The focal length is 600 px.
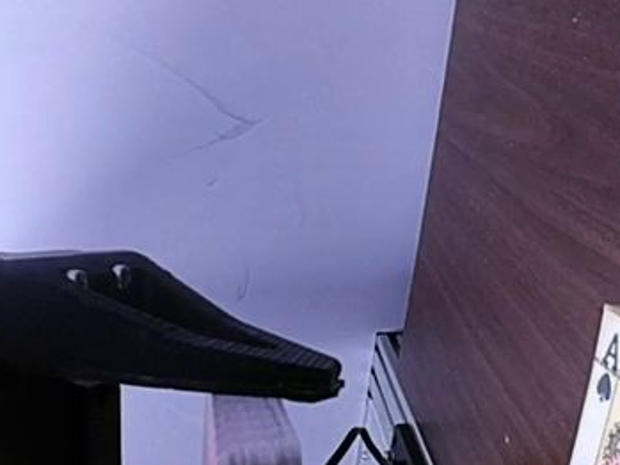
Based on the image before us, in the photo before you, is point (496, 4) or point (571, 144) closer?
point (571, 144)

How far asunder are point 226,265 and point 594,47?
1.278ft

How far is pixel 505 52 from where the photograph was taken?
33.5 centimetres

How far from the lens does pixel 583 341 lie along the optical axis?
249 mm

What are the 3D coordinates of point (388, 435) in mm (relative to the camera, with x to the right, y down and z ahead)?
(72, 191, 542)

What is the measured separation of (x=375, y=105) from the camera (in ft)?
1.62

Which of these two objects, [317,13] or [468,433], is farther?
[317,13]

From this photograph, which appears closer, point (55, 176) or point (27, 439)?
point (27, 439)

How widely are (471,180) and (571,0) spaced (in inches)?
5.80

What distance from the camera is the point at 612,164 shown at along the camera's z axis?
0.23 m

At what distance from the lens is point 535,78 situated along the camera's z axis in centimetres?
29.8

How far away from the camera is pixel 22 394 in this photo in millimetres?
133

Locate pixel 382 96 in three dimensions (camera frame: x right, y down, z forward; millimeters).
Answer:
(59, -113, 489)

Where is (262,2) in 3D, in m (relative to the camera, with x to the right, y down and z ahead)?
(-0.040, -0.183, 0.457)

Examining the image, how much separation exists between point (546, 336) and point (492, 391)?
0.239ft

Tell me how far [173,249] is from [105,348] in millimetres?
432

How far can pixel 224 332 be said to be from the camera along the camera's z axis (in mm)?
151

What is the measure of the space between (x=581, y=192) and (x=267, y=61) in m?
0.30

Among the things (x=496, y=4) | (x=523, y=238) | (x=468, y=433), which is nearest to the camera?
(x=523, y=238)

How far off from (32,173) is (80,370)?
0.44 meters

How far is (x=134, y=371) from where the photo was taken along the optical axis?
12.0 cm

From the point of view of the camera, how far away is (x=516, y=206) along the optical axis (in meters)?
0.32

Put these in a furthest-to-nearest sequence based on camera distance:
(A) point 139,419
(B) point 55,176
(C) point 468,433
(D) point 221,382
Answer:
(A) point 139,419 > (B) point 55,176 > (C) point 468,433 > (D) point 221,382
